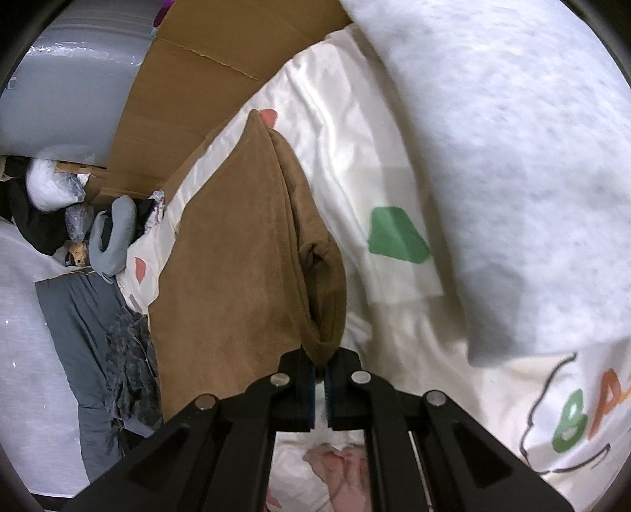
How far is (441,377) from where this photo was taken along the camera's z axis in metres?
0.13

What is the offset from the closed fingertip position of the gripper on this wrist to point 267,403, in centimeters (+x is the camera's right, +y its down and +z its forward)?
(-1.7, 0.7, -6.2)

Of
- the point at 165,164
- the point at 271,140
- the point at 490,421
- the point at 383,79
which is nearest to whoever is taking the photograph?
the point at 490,421

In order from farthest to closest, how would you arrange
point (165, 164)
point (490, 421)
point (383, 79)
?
point (165, 164) → point (383, 79) → point (490, 421)

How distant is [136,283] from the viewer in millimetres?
562

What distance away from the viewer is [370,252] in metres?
0.17

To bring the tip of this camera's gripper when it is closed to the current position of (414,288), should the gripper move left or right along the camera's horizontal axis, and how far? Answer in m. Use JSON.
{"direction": "right", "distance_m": 0.060}

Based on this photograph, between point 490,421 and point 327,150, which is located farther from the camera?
point 327,150

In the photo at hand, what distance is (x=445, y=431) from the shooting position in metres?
0.05

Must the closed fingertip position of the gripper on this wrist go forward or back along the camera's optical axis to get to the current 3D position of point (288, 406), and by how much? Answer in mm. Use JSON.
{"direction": "back", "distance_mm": 58}

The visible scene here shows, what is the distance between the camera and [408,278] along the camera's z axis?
0.487 ft

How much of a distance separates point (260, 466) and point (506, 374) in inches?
5.59

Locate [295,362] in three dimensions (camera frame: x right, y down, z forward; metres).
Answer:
(-0.009, 0.040, 0.094)

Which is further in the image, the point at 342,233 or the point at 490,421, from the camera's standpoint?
the point at 342,233

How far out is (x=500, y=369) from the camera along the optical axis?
10.6cm

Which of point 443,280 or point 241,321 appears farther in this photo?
point 241,321

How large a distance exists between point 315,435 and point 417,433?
174 mm

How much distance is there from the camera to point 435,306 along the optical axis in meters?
0.13

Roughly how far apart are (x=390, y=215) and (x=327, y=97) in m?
0.14

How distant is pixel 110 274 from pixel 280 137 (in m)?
0.72

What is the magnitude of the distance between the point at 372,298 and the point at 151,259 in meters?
0.60

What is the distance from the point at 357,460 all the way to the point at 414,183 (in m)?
0.23

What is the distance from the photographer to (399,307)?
0.15m

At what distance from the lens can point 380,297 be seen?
16.1cm

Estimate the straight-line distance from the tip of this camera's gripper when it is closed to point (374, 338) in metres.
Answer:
0.06

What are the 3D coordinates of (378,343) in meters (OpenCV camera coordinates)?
(0.042, 0.055, 0.162)

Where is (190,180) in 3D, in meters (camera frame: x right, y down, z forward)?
(-0.251, -0.167, 0.412)
